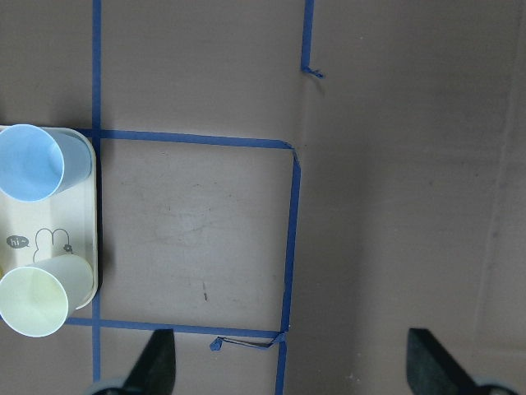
The arm's lateral step to align the jaws with the pale cup at pixel [35, 304] is 11.1 inches to the left.
The remaining forward travel before the fingers are even with the blue cup at pixel [32, 161] is 11.0 inches.
Relative to where the jaws point in the wrist view, the blue cup at pixel [32, 161] is 2.7 inches up.
Along the camera's viewing axis, the pale cup at pixel [35, 304] is 17.5 inches out.
Laterally, the blue cup at pixel [32, 161] lies away from the gripper tips by 11.0 inches to the left.
